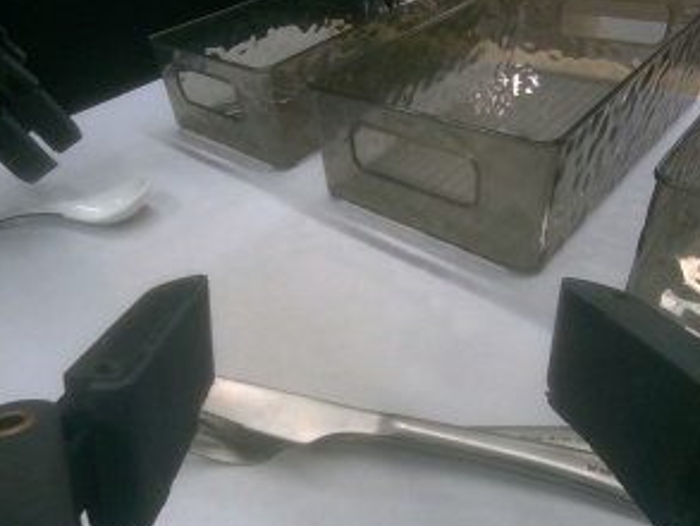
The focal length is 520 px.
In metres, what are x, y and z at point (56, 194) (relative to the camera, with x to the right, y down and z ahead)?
(-0.229, -0.053, 0.396)

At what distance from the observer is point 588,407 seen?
92 mm

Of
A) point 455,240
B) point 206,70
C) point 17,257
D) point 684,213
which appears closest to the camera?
point 684,213

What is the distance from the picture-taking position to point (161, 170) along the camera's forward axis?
0.407 m

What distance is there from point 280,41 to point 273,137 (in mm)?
197

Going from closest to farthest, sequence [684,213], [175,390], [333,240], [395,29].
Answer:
[175,390]
[684,213]
[333,240]
[395,29]

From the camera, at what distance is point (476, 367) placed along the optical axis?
9.19 inches

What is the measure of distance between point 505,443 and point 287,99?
0.858ft

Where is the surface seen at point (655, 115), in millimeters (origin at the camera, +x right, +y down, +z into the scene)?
(188, -90, 326)

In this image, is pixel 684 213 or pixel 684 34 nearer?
pixel 684 213

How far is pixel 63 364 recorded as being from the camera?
0.261m

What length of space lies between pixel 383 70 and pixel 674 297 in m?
0.226

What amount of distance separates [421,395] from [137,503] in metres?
0.171

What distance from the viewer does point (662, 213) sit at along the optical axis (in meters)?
0.200

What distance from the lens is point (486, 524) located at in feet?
0.595

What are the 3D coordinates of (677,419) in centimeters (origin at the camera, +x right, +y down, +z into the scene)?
(4.6, 2.2, 7.3)

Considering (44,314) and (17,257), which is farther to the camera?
(17,257)

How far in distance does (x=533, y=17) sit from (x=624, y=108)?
0.217 meters

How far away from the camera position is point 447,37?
390mm

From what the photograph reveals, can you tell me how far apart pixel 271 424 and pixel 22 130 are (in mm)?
245

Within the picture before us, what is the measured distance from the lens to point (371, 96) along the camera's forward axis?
1.148 feet

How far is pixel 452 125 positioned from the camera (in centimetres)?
24.7

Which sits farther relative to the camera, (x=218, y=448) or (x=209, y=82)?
(x=209, y=82)
